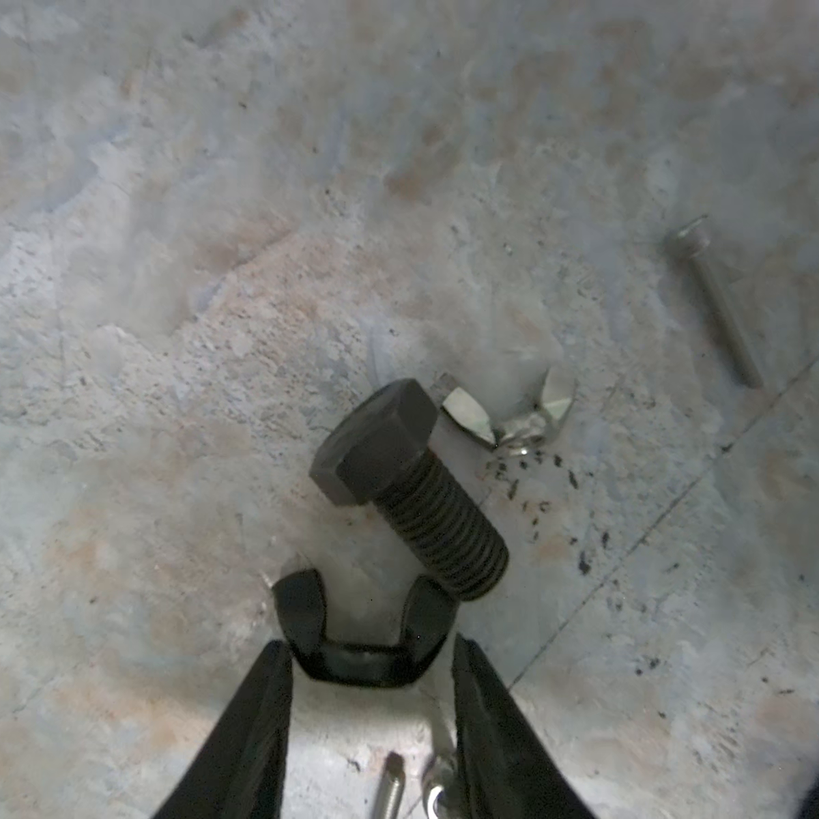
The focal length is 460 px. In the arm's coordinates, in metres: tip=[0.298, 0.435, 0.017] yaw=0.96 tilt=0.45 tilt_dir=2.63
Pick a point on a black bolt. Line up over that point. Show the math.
Black bolt: pixel (375, 462)
Spot straight below the gripper: (358, 659)
Error right in the picture ~ 0.004 m
Error up in the picture ~ 0.042 m
Picture right, in the arm's axes = (cos(yaw), sin(yaw)) = (cos(0.96), sin(0.96)) = (0.574, 0.819)
Picture up, in the arm's axes = (-sin(yaw), cos(yaw)) = (-0.819, 0.574)
Move = error right * picture right + error up * picture up = 0.004 * (0.574, 0.819) + 0.042 * (-0.819, 0.574) = (-0.032, 0.027) m
Target = tip + move = (0.298, 0.435) + (-0.032, 0.027) = (0.266, 0.462) m
Distance to move = sqrt((-0.032)**2 + 0.027**2) = 0.042 m
Lined up to begin with (within 0.02 m)? 0.042 >= 0.02, so no
